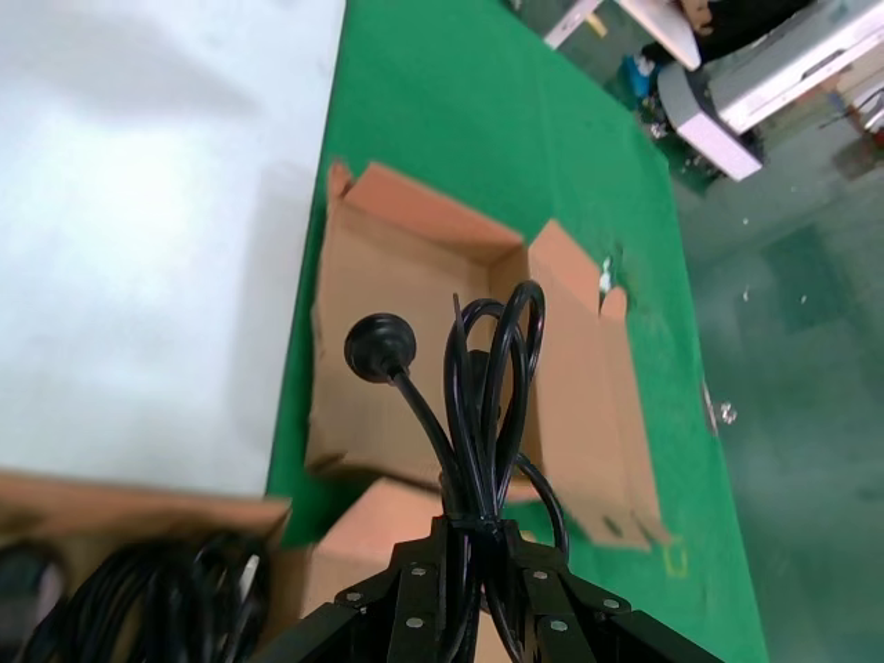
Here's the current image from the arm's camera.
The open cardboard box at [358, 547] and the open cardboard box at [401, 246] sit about 269 mm from each other.
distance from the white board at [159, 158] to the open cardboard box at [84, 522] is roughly 257 mm
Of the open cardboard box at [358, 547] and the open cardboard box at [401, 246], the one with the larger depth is the open cardboard box at [401, 246].
